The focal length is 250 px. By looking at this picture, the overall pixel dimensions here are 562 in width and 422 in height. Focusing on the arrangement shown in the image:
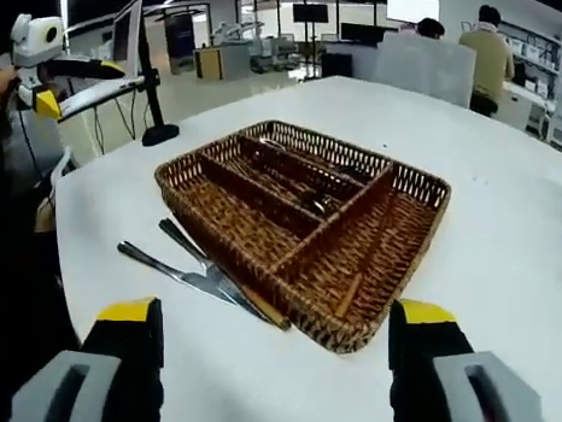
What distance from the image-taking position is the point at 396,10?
2.08 metres

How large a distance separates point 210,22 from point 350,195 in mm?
7205

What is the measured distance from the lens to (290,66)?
16.357 feet

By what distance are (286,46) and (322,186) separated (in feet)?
19.02

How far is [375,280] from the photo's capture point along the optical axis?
0.25 meters

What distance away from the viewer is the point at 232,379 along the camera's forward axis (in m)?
0.18

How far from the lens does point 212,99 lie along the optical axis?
3.74m

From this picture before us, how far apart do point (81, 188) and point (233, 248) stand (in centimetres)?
42.8

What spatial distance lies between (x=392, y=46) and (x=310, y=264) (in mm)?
1116

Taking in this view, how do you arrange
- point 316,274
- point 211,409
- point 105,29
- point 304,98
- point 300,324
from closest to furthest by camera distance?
point 211,409
point 300,324
point 316,274
point 304,98
point 105,29

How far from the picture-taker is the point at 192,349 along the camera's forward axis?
200mm

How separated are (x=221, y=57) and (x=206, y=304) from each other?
207.03 inches

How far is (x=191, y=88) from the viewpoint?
4.55 meters

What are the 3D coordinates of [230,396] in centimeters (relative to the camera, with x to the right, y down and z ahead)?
(-3.9, 15.4, 16.7)

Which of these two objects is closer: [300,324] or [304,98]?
[300,324]

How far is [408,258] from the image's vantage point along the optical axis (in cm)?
26.1

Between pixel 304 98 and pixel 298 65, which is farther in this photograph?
pixel 298 65

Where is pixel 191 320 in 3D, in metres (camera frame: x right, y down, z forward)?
(-0.087, 0.109, 0.224)

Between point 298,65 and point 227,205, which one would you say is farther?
point 298,65

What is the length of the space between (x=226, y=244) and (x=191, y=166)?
0.21 metres

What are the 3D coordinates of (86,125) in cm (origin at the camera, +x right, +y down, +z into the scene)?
(-360.3, -151.7, 352.0)

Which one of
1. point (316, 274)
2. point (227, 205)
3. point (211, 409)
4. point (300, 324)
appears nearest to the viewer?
point (211, 409)

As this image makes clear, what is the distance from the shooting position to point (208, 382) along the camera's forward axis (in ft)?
0.58
